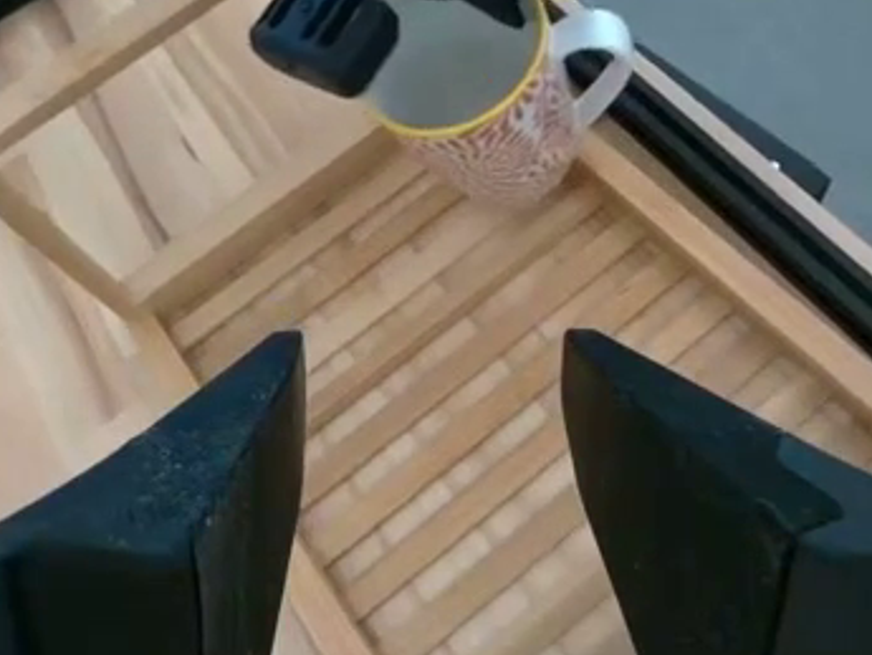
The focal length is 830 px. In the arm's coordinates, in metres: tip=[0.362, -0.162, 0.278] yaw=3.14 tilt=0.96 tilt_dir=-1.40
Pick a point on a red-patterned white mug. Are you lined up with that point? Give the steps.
Red-patterned white mug: at (484, 102)
Where the gripper would land if lowered vertically: (542, 621)
Gap right in the picture ≈ 0.002 m
Gap up in the picture ≈ 0.178 m
Picture right, in the arm's axes = (cos(yaw), sin(yaw)) = (cos(3.14), sin(3.14)) = (-1.000, 0.002)
Picture up, in the arm's axes = (-sin(yaw), cos(yaw)) = (-0.002, -1.000)
Move = gap right × picture right + gap up × picture up = 0.002 × (-1.000, 0.002) + 0.178 × (-0.002, -1.000) = (-0.002, -0.178) m
New position = tip + move = (0.362, -0.162) + (-0.002, -0.178) = (0.360, -0.340) m
Length of the move = √((-0.002)² + (-0.178)²) = 0.178 m
Lined up (within 0.02 m)? 0.178 ≥ 0.02, so no
